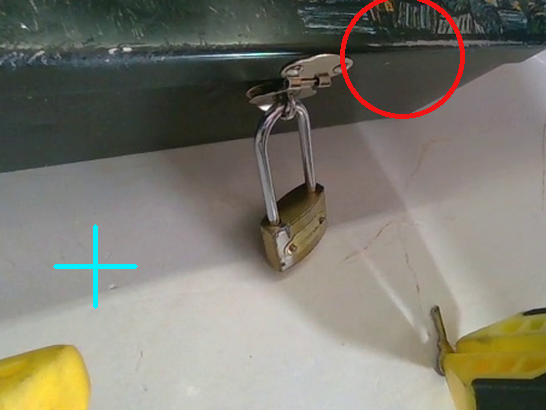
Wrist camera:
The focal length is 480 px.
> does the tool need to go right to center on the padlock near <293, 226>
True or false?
false
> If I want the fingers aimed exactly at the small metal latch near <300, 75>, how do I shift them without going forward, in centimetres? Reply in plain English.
Shift it 0.6 cm left and 4.4 cm up.
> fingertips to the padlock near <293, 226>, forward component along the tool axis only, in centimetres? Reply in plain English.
Close to 8.5 cm.
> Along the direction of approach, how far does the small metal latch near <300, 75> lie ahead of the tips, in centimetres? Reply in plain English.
6.3 cm.
